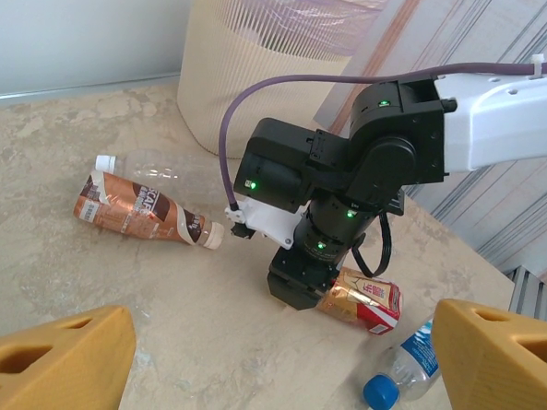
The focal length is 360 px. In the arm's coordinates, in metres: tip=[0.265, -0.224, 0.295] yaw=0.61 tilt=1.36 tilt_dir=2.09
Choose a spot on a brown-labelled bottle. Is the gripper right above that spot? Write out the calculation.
Brown-labelled bottle: pixel (137, 209)
Spot straight below the gripper: below the picture
Offset right in the picture ~ -0.077 m
Offset up in the picture ~ 0.231 m
Picture right, in the arm's axes = (cos(yaw), sin(yaw)) = (cos(0.61), sin(0.61)) = (0.820, 0.573)
Picture up, in the arm's axes = (-sin(yaw), cos(yaw)) = (-0.573, 0.820)
Move = offset right * picture right + offset up * picture up = -0.077 * (0.820, 0.573) + 0.231 * (-0.573, 0.820) = (-0.196, 0.145) m
New position = tip + move = (0.265, -0.224) + (-0.196, 0.145) = (0.069, -0.079) m
Distance to move = sqrt((-0.196)**2 + 0.145**2) = 0.244 m
Lined up (within 0.02 m)? 0.244 >= 0.02, so no
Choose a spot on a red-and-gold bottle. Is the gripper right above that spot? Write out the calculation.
Red-and-gold bottle: pixel (368, 299)
Spot straight below the gripper: below the picture
Offset right in the picture ~ 0.199 m
Offset up in the picture ~ 0.188 m
Picture right, in the arm's axes = (cos(yaw), sin(yaw)) = (cos(0.61), sin(0.61)) = (0.820, 0.573)
Picture up, in the arm's axes = (-sin(yaw), cos(yaw)) = (-0.573, 0.820)
Move = offset right * picture right + offset up * picture up = 0.199 * (0.820, 0.573) + 0.188 * (-0.573, 0.820) = (0.055, 0.268) m
New position = tip + move = (0.265, -0.224) + (0.055, 0.268) = (0.320, 0.044) m
Distance to move = sqrt(0.055**2 + 0.268**2) = 0.274 m
Lined up (within 0.02 m)? 0.274 >= 0.02, so no
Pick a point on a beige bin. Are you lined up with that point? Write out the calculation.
Beige bin: pixel (262, 69)
Spot straight below the gripper: below the picture
Offset right in the picture ~ 0.014 m
Offset up in the picture ~ 0.417 m
Picture right, in the arm's axes = (cos(yaw), sin(yaw)) = (cos(0.61), sin(0.61)) = (0.820, 0.573)
Picture up, in the arm's axes = (-sin(yaw), cos(yaw)) = (-0.573, 0.820)
Move = offset right * picture right + offset up * picture up = 0.014 * (0.820, 0.573) + 0.417 * (-0.573, 0.820) = (-0.227, 0.350) m
New position = tip + move = (0.265, -0.224) + (-0.227, 0.350) = (0.038, 0.126) m
Distance to move = sqrt((-0.227)**2 + 0.350**2) = 0.417 m
Lined up (within 0.02 m)? 0.417 >= 0.02, so no
